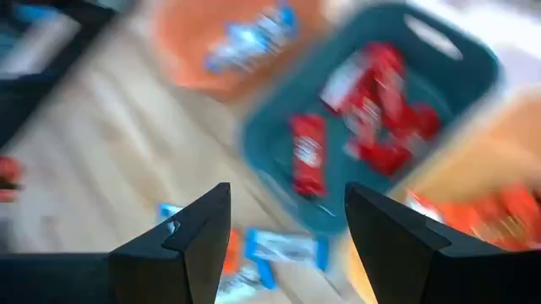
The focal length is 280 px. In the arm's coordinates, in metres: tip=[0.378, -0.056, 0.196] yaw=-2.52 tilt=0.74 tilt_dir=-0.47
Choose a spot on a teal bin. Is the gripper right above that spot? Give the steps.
Teal bin: pixel (453, 71)
Going straight down, the gripper lands at: (352, 217)
Offset right in the image: about 0.103 m
Offset up in the image: about 0.125 m
Image right, in the arm's axes = (cos(yaw), sin(yaw)) = (cos(-2.52), sin(-2.52)) = (-0.813, -0.582)
Image up, in the arm's axes = (-sin(yaw), cos(yaw)) = (0.582, -0.813)
Move = offset right * image right + offset up * image up = 0.103 * (-0.813, -0.582) + 0.125 * (0.582, -0.813) = (-0.011, -0.162) m
Target = tip + move = (0.378, -0.056) + (-0.011, -0.162) = (0.367, -0.218) m
Distance to move = sqrt((-0.011)^2 + (-0.162)^2) = 0.162 m
Lined up (within 0.02 m)? 0.162 >= 0.02, so no
